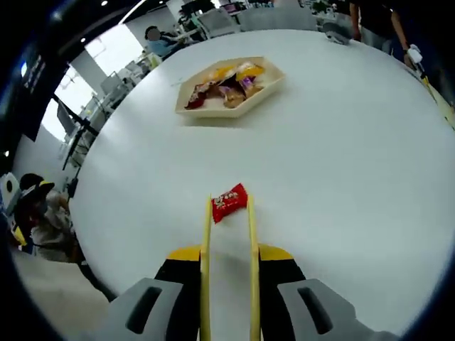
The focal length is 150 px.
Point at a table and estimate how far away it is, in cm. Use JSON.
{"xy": [342, 143], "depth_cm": 14.9}
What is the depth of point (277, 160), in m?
0.168
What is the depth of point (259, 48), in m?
0.351
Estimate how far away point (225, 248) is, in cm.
14.2
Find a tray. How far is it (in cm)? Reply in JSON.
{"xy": [229, 85], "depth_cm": 22.7}
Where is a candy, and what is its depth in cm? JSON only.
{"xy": [229, 202], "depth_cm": 15.3}
